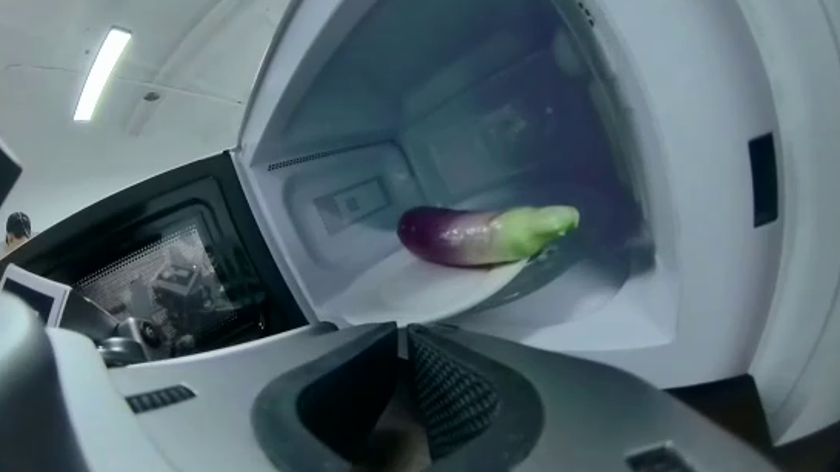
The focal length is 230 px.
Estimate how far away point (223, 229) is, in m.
0.21
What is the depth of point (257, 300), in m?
0.22
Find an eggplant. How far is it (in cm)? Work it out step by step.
Position in the image: (454, 237)
Edge pixels: (488, 211), (488, 265)
Apparent size = 265 - 211 = 54 px
Physical size: about 3.6 cm
Depth = focal length * physical size / apparent size = 230 * 3.6 / 54 = 15.3 cm
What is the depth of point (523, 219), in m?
0.14
